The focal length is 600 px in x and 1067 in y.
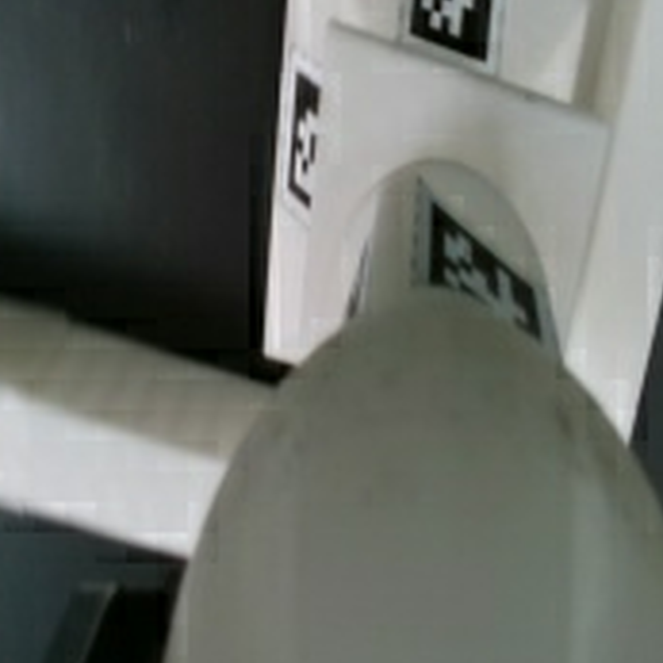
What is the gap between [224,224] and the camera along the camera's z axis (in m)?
0.19

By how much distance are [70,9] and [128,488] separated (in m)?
0.08

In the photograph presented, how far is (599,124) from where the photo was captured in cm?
11.3

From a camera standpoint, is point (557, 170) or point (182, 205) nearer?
point (557, 170)

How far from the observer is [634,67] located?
14.0cm

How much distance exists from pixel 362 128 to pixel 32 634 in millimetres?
188

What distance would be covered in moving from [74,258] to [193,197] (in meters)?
0.04

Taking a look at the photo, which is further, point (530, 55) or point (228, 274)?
point (228, 274)

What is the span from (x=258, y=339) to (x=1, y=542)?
0.349ft

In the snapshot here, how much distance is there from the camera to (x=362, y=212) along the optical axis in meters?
0.12

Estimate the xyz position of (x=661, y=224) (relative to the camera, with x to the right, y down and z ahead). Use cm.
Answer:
(8.3, -1.5, 14.7)

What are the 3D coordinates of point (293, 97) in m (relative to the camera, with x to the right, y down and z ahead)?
(-0.011, -0.037, 0.170)

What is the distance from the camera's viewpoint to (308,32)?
16.3 cm

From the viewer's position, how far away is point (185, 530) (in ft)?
0.59

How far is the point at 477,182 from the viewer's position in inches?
4.48

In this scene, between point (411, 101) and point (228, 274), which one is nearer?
point (411, 101)

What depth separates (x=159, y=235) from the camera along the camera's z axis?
0.20 metres

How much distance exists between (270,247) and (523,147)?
89 millimetres

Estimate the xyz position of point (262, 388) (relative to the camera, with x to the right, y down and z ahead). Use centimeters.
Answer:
(-2.2, 1.0, 19.4)

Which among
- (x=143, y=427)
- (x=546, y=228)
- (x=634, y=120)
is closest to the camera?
(x=546, y=228)

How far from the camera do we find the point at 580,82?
15.7 centimetres

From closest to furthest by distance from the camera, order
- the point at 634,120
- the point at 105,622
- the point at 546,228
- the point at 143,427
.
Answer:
the point at 105,622 < the point at 546,228 < the point at 634,120 < the point at 143,427
